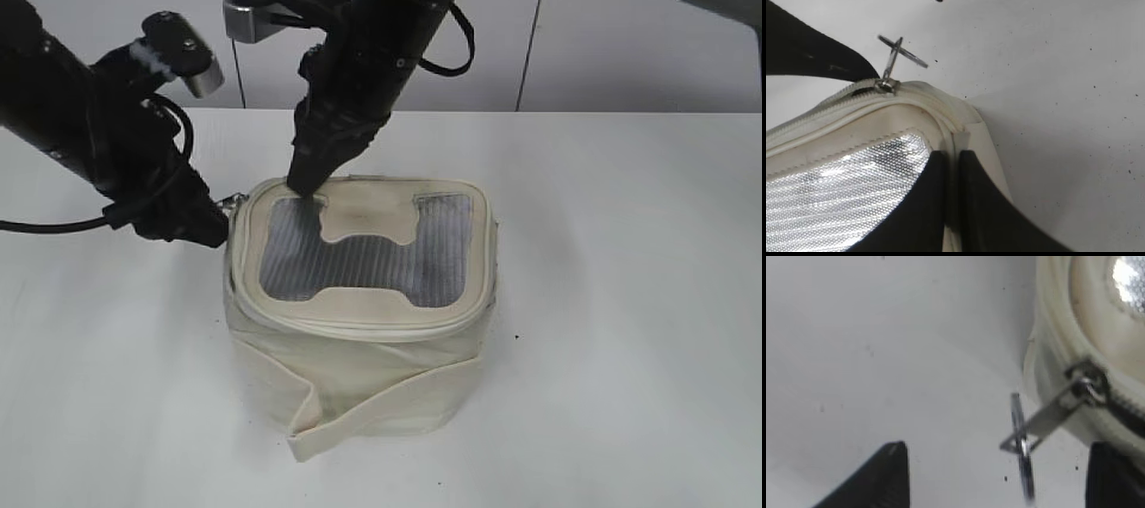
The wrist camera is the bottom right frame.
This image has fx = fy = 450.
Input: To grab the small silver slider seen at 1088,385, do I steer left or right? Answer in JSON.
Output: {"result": "right"}
